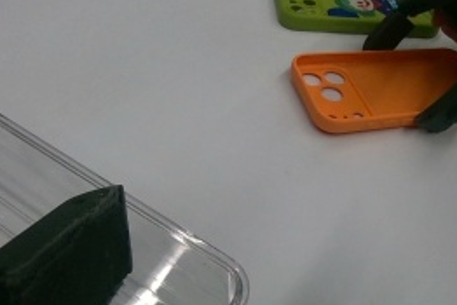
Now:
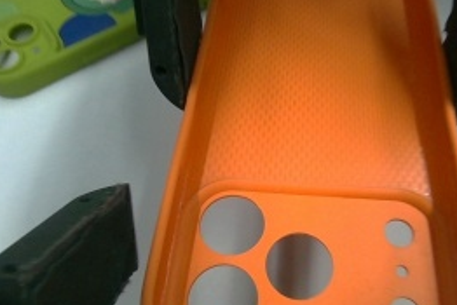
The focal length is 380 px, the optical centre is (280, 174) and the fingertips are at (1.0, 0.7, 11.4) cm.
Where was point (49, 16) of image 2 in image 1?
[326, 2]
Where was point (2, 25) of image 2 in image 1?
out of view
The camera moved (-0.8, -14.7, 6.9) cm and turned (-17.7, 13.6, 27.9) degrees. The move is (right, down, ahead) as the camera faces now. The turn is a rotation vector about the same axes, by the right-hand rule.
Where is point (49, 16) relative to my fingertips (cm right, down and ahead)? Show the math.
Match in image 1: (326, 2)
Lens distortion: small
Without the rotation = (326, 2) rotated by (17.7, -13.6, -27.9) degrees = (96, -150)
Parallax in y = -150 − 16 = -166 px
Pixels from centre = -150 − 174 = -324 px
Depth = (focal length × move down − pixels from centre × move ahead) / parallax = (380 × (-14.7) − (-324) × 6.9) / (-166) = (-5586 − (-2235.6)) / (-166) = -3350.4 / (-166) = 20.2 cm
Right of the camera ≈ -12.4 cm
Down from the camera ≈ -8.5 cm
From the fingertips = (right, down, depth) − fingertips = (-12.4, -8.5, 20.2) − (1.0, 0.7, 11.4) = (-13.4, -9.2, 8.8) cm
Between the fingers? no
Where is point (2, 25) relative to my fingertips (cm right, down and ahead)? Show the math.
Match in image 1: out of view, so can't triangulate
Depth by eye ≈ 19.6 cm
Right of the camera ≈ -14.5 cm
Down from the camera ≈ -7.8 cm
From the fingertips = (right, down, depth) − fingertips = (-14.5, -7.8, 19.6) − (1.0, 0.7, 11.4) = (-15.5, -8.5, 8.2) cm
Between the fingers? no
